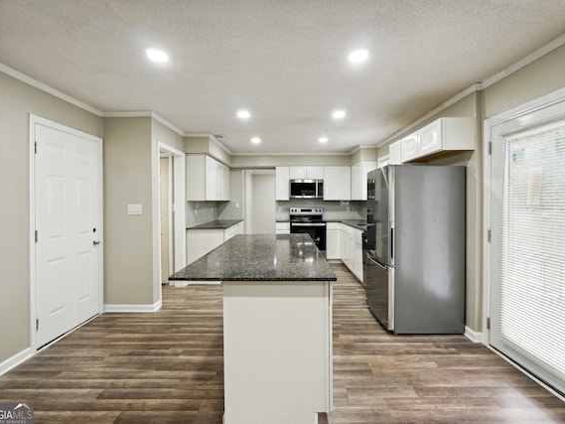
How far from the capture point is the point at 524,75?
2.20 metres

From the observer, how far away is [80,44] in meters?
2.01

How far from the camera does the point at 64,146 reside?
296 centimetres

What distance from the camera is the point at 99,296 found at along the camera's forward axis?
3.53 meters

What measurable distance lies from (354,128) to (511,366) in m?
3.28

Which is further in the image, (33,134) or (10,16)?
(33,134)

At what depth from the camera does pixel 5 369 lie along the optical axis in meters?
2.33

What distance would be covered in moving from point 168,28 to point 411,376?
2975 millimetres

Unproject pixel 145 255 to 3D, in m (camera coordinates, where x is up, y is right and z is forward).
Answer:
(-0.54, -1.68, 3.58)

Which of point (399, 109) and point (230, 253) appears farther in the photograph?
point (399, 109)

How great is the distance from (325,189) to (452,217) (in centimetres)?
360

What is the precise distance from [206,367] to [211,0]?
2.54 metres

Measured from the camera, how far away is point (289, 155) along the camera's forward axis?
6.42 meters

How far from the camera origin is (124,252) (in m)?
3.59

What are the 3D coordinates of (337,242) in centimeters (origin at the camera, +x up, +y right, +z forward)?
(-66, 117, 617)

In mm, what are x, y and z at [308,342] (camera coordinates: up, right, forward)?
(-779, 156, 1728)

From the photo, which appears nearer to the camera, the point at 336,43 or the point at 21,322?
the point at 336,43

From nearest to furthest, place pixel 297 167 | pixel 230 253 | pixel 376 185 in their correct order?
pixel 230 253 < pixel 376 185 < pixel 297 167

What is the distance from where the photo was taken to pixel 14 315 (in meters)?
2.43

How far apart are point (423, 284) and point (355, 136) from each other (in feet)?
9.05

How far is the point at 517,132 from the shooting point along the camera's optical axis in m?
2.27

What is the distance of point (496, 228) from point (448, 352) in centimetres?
117

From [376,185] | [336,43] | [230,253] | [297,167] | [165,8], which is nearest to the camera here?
[165,8]
